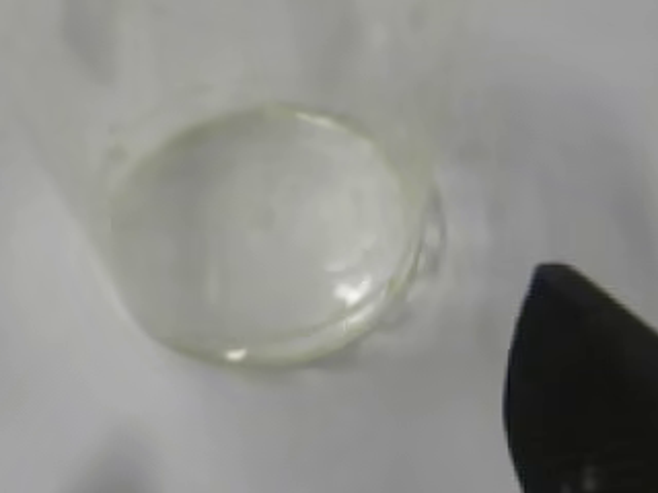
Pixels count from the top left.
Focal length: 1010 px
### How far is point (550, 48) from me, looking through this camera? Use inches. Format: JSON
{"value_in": 7.3}

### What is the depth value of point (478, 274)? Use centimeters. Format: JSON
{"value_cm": 15.8}

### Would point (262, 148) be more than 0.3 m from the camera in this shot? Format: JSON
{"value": false}

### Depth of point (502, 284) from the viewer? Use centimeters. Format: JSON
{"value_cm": 15.7}

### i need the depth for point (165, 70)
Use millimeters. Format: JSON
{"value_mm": 183}

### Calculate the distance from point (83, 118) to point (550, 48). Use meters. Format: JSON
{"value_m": 0.086}

